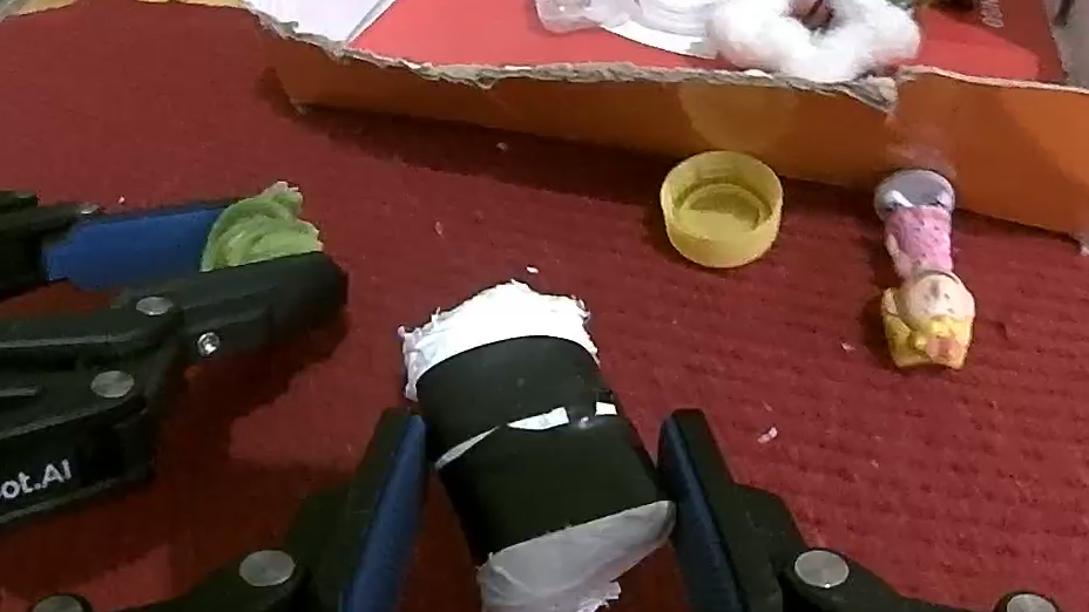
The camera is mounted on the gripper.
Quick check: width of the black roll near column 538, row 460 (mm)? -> 31 millimeters.
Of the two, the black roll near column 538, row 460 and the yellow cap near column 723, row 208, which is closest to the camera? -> The black roll.
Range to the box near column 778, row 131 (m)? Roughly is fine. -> 0.16 meters.
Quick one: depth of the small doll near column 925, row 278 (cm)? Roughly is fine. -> 14 centimeters.
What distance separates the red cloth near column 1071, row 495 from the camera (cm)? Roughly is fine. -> 12 centimeters.
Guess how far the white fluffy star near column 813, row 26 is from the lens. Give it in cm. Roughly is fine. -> 21 centimeters.
